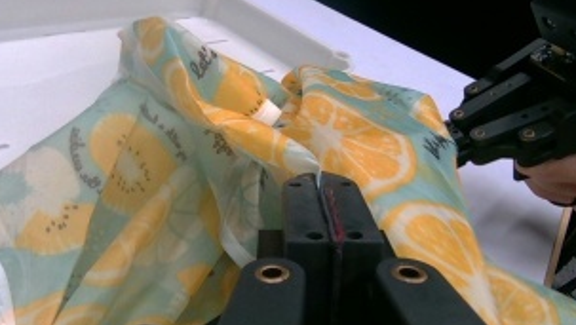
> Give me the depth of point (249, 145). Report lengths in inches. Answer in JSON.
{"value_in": 5.1}
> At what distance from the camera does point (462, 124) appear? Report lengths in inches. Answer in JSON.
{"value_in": 9.6}
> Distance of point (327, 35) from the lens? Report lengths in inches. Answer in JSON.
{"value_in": 20.3}
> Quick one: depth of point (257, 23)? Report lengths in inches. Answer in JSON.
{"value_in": 16.0}
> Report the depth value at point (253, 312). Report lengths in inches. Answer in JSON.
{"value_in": 2.4}
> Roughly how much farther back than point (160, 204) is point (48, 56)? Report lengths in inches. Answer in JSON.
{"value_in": 5.7}
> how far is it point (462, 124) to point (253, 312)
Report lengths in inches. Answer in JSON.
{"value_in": 8.6}
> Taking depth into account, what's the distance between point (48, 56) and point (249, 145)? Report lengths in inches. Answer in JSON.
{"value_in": 9.7}
